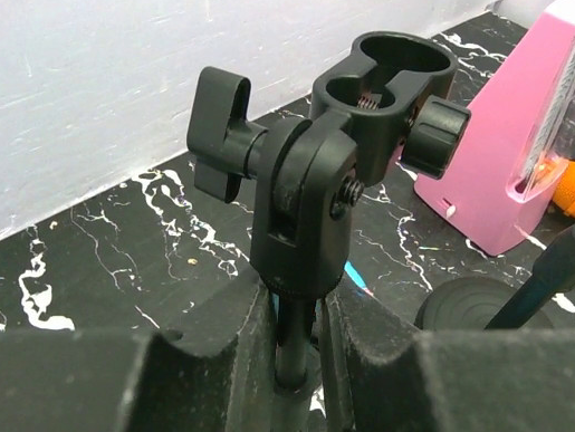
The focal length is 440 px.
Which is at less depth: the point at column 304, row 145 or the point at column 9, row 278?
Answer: The point at column 304, row 145.
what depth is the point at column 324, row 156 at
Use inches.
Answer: Roughly 3.0 inches.
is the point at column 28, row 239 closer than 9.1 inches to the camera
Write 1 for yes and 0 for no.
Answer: 0
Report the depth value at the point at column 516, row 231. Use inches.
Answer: Roughly 14.7 inches.
